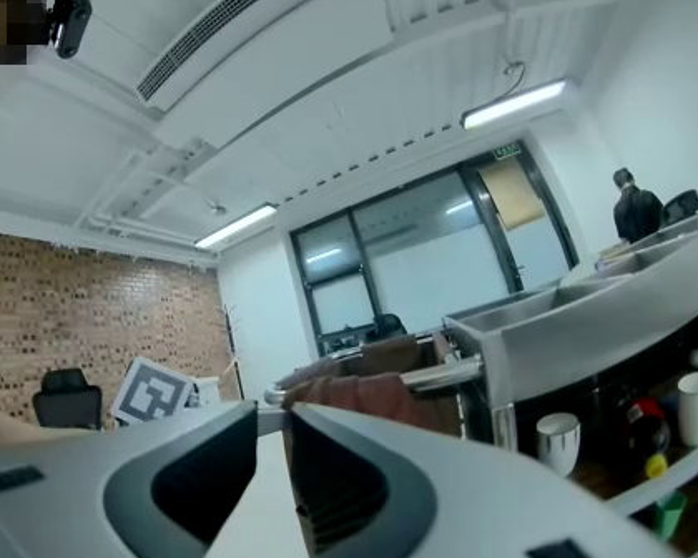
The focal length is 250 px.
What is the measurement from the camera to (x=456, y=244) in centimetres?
341.2

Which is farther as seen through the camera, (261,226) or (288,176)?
(261,226)

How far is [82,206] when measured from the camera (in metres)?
1.747

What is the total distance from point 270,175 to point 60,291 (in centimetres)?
281.8

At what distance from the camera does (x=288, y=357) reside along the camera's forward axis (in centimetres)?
350.3

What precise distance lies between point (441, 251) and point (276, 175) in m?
2.359

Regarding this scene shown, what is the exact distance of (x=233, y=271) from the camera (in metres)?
3.905

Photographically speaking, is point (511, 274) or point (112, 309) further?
point (511, 274)

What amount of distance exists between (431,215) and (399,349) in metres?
3.215

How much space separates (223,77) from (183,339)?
3261 mm

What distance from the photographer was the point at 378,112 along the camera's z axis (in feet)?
7.870

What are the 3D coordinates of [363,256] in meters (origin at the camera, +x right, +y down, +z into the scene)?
(0.204, -0.316, 3.619)

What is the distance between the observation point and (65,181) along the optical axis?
1.349 metres

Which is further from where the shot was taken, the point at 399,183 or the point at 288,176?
the point at 399,183

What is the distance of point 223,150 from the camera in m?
1.794

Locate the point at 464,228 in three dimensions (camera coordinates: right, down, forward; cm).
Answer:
(157.9, -67.0, 340.5)

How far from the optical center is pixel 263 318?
3.657 m

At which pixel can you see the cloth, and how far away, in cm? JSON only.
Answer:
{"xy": [373, 396], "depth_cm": 28.9}
